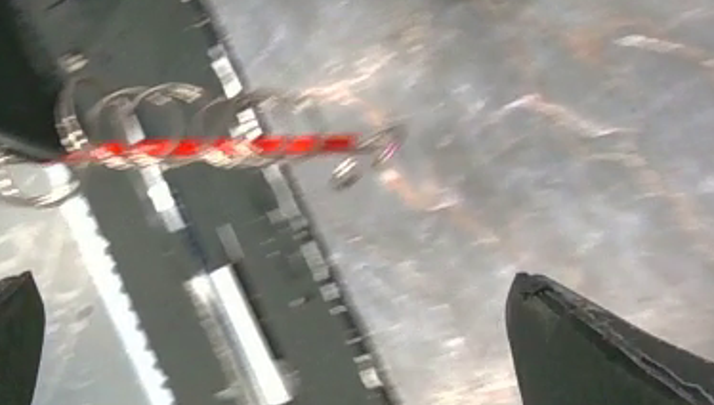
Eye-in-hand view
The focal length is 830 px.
Query: How much extra distance from the camera does pixel (83,283) have compared with pixel (350,363)?
A. 3.3 cm B. 13.1 cm C. 6.5 cm
Result: C. 6.5 cm
Query: How much extra distance from the camera does pixel (199,365) have compared with pixel (474,18)?
A. 29.2 cm B. 12.6 cm C. 19.2 cm D. 8.2 cm
Result: D. 8.2 cm
Query: Where along the depth axis is pixel (308,35), counting from the camera?
A. 35.2 cm B. 22.0 cm C. 56.3 cm
Result: A. 35.2 cm
Query: What's the 3D distance pixel (461,69) to pixel (308,35)?
A. 2.0 cm B. 1.1 cm C. 3.7 cm D. 7.0 cm
Result: D. 7.0 cm
Query: Range to pixel (132,106)?
A. 80.9 cm B. 39.8 cm
Result: B. 39.8 cm
Query: What's the 3D distance pixel (199,365) to pixel (474,18)?
A. 21.1 cm B. 30.9 cm
Result: A. 21.1 cm
Query: From this vantage point, how far off is pixel (461,69)?
A. 32.4 cm B. 62.3 cm
Result: A. 32.4 cm
Query: Estimate how far pixel (132,106) lies from pixel (350,363) in the physical scene.
A. 48.1 cm B. 16.3 cm C. 28.0 cm D. 82.6 cm
Result: B. 16.3 cm
